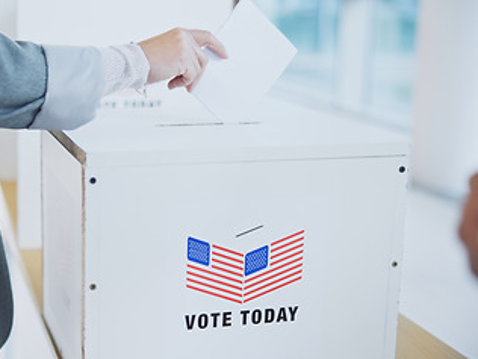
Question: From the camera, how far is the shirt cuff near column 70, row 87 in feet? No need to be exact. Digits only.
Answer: 5

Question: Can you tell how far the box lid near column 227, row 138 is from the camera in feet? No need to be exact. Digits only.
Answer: 6

